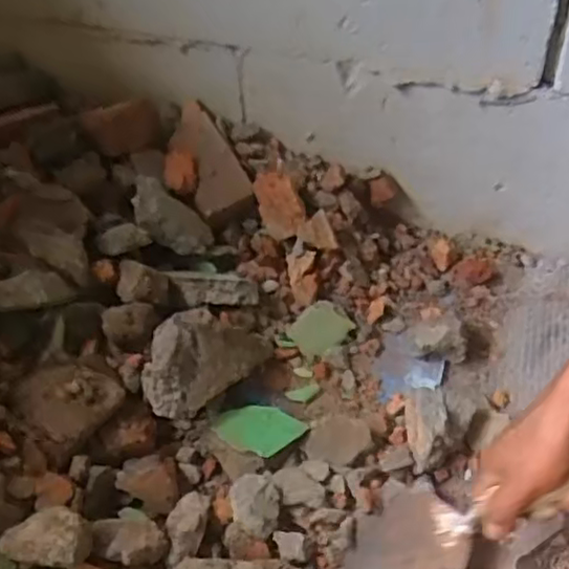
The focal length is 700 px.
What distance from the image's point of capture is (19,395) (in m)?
0.597

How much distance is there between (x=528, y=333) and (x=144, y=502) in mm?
430

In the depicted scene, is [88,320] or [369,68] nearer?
[88,320]

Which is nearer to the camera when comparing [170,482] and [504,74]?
[170,482]

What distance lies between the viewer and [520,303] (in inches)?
30.03

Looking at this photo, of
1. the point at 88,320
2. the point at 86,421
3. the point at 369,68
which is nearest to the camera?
the point at 86,421

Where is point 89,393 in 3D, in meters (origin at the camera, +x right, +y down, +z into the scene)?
(-0.160, 0.092, 0.592)

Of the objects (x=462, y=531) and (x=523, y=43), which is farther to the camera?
(x=523, y=43)

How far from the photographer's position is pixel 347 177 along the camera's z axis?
0.776 meters

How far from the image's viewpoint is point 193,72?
2.491 ft

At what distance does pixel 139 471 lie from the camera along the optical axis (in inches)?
22.70

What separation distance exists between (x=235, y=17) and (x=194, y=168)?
0.148 m

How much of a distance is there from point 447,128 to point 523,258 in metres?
0.184

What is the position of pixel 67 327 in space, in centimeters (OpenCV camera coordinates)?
(-18.5, 4.0, 62.9)

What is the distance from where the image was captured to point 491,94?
2.267 feet

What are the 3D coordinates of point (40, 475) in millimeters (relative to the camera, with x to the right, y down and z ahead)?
(-192, 152, 560)

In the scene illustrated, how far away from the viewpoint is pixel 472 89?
0.693 metres

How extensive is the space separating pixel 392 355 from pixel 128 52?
40.3 centimetres

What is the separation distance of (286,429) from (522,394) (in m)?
0.244

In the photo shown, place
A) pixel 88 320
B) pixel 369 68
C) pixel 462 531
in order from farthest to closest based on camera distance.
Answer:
pixel 369 68
pixel 88 320
pixel 462 531

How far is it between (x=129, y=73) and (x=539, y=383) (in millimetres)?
530

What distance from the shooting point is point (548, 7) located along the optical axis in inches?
24.89

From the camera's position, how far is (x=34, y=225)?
661 millimetres
